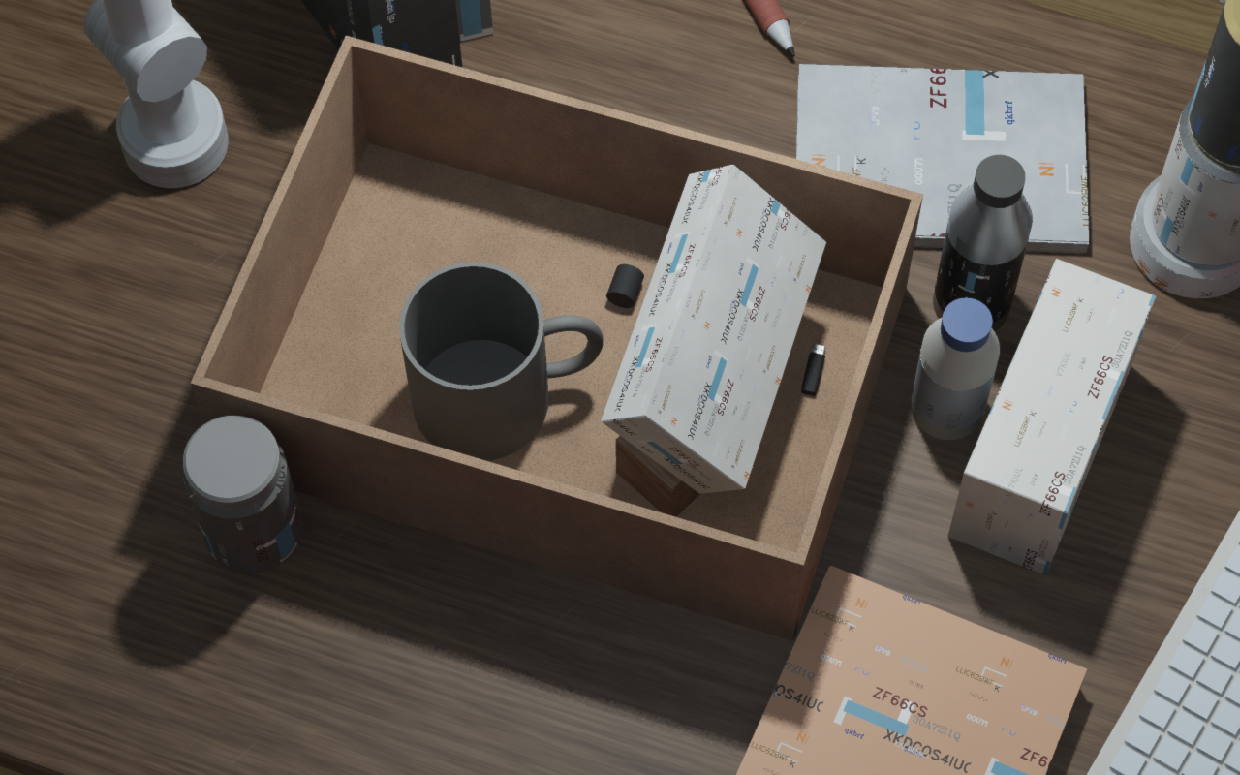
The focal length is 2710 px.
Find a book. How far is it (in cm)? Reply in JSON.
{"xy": [951, 137], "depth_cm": 180.7}
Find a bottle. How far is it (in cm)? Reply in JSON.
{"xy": [985, 239], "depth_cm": 165.0}
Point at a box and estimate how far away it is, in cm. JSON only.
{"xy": [715, 331], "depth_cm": 162.5}
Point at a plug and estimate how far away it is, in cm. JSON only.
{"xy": [814, 370], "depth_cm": 173.5}
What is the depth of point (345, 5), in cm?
177.4
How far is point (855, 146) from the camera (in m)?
1.804
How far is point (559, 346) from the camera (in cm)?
175.1
